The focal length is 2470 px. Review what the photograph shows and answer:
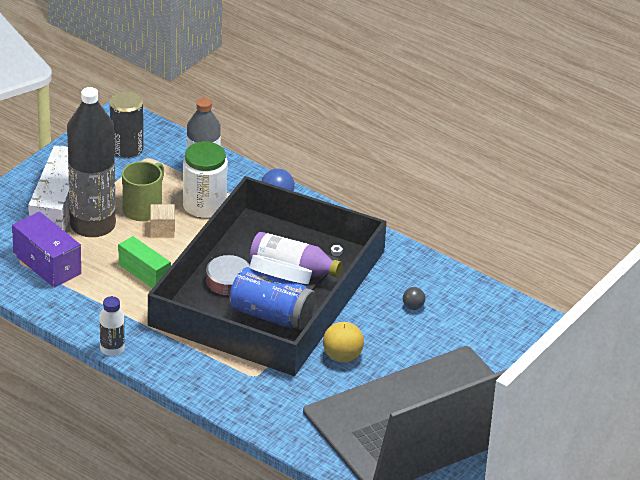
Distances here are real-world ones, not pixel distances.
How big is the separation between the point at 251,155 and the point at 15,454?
1193mm

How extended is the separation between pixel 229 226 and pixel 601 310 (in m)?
0.987

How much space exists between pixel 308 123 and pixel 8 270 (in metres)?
1.771

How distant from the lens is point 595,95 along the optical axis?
643.5cm

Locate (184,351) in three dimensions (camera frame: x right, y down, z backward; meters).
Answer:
(-0.246, 0.203, -4.489)

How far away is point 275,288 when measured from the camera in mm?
4506

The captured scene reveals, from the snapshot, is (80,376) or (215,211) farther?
(80,376)

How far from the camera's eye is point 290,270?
450.9 cm

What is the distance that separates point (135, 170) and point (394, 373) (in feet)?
2.314

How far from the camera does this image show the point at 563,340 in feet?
12.901

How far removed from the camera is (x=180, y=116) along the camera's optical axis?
629.3 centimetres

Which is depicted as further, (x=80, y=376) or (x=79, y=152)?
(x=80, y=376)

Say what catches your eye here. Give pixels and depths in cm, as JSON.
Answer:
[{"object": "bottle", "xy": [295, 254], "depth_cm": 461.3}]

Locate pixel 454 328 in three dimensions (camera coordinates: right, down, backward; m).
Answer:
(0.249, 0.164, -4.568)

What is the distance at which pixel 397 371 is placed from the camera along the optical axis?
445.2cm

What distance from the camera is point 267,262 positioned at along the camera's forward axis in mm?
4512

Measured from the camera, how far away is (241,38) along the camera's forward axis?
21.571ft
